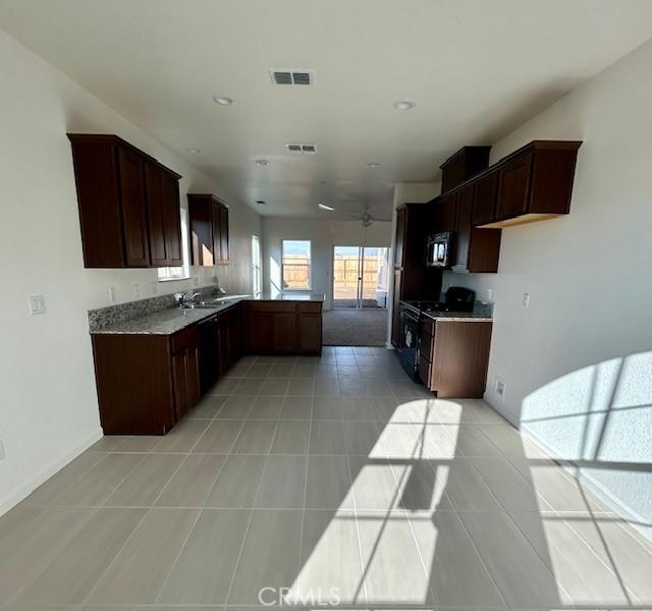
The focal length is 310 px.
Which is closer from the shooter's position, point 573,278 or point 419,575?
point 419,575

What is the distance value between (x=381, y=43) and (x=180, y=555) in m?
3.01

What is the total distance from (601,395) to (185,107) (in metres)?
3.76

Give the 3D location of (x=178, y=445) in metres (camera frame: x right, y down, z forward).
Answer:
(-1.19, 1.13, 2.53)

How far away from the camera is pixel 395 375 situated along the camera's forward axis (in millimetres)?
4160

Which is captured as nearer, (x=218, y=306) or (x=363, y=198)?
(x=218, y=306)

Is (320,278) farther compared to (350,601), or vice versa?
(320,278)

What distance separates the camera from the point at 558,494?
2020mm

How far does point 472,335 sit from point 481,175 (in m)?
1.61

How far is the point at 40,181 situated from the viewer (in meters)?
2.03

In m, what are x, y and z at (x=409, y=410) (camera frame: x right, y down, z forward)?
(0.84, 1.06, 3.15)

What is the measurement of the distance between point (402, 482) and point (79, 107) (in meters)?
3.60

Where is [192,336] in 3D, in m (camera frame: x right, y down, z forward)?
(-1.28, 0.30, 2.99)

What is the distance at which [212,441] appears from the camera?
2.59 metres

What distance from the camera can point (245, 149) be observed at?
363 centimetres

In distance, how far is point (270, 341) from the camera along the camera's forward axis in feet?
16.1

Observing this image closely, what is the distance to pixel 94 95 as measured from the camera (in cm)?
247

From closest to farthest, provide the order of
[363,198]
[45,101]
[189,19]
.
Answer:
[189,19] < [45,101] < [363,198]

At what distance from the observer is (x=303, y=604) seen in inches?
53.6

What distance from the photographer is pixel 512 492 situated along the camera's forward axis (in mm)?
2039

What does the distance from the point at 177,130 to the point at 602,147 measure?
354 cm

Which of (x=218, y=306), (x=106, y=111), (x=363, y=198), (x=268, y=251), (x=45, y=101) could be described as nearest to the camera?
(x=45, y=101)

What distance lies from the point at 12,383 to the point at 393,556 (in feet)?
7.78
